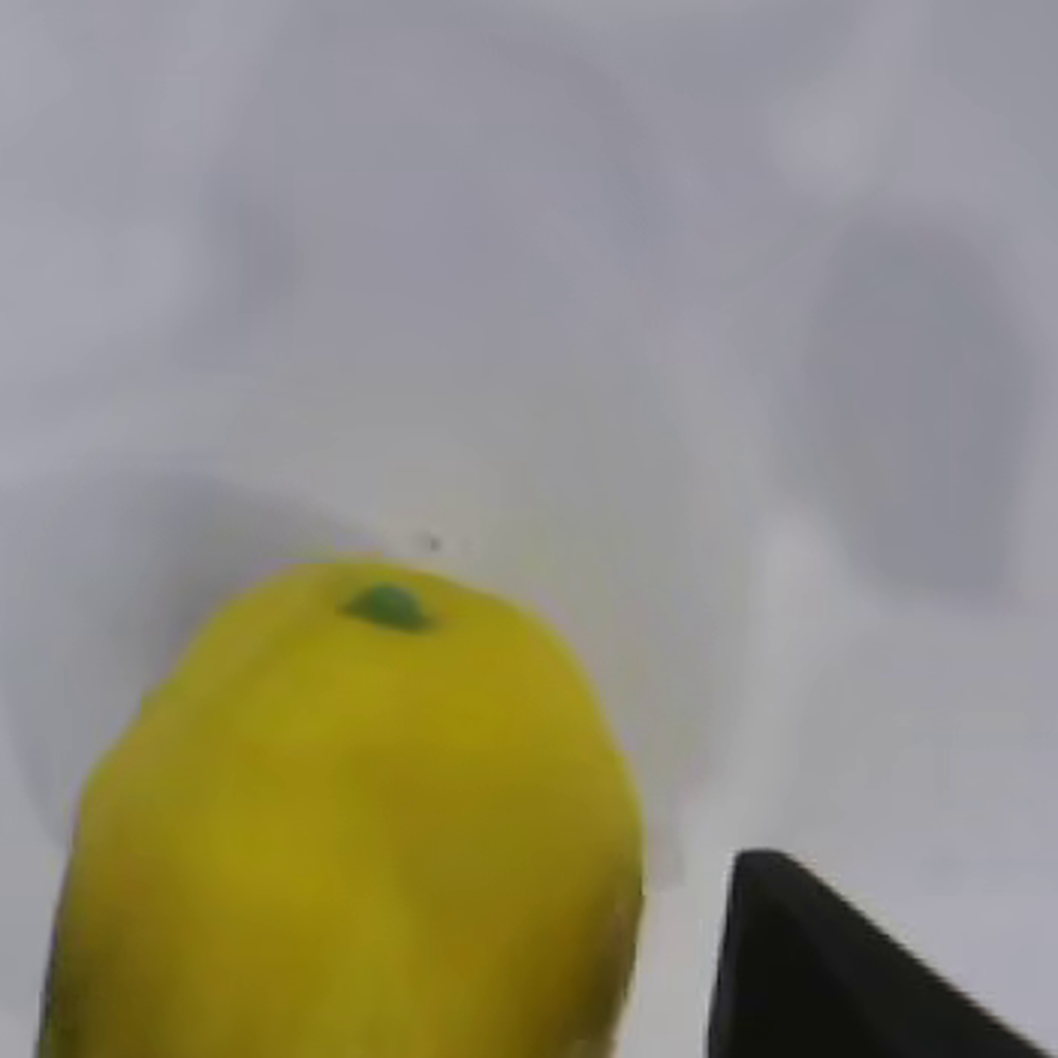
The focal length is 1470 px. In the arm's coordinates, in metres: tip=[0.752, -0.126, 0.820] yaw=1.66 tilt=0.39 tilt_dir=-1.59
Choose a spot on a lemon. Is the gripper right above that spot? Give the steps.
Lemon: pixel (336, 1008)
Spot straight below the gripper: (326, 957)
Offset right in the image ≈ 0.007 m
Offset up in the image ≈ 0.006 m, after correcting for the viewing angle (in raw pixels, the point is below the landing spot)
Image right, in the arm's axes = (cos(yaw), sin(yaw)) = (cos(1.66), sin(1.66)) = (-0.089, 0.996)
Image up, in the arm's axes = (-sin(yaw), cos(yaw)) = (-0.996, -0.089)
Move = offset right × image right + offset up × image up = 0.007 × (-0.089, 0.996) + 0.006 × (-0.996, -0.089) = (-0.007, 0.006) m
New position = tip + move = (0.752, -0.126) + (-0.007, 0.006) = (0.745, -0.120) m
Distance to move = √((-0.007)² + 0.006²) = 0.009 m
Lined up (within 0.02 m)? 0.009 < 0.02, so yes
